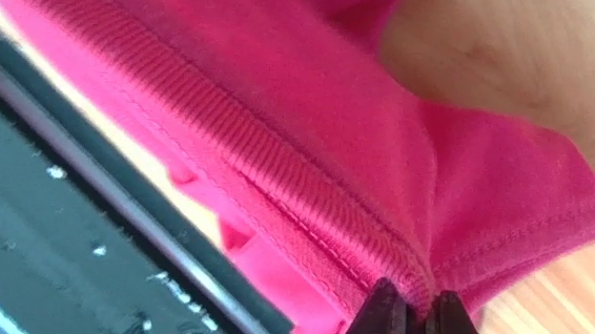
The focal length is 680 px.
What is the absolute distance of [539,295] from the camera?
0.262 metres

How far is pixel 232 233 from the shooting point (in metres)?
0.321

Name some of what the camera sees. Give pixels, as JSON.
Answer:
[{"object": "t-shirt", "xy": [283, 113]}]

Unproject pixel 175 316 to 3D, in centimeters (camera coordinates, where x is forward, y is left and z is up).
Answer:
(36.4, 6.2, -7.8)

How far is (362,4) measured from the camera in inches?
9.48

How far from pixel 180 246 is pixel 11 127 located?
0.099 metres

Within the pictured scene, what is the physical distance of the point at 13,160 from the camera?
369 mm

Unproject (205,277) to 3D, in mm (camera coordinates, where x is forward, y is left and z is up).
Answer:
(353, 45, -56)

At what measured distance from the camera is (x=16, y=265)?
39.9 cm

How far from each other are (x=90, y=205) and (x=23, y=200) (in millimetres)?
41

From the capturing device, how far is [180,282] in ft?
1.173

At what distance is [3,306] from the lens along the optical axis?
42.0 cm

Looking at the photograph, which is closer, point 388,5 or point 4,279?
point 388,5

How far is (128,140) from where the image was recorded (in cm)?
32.6

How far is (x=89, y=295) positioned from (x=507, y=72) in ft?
0.848
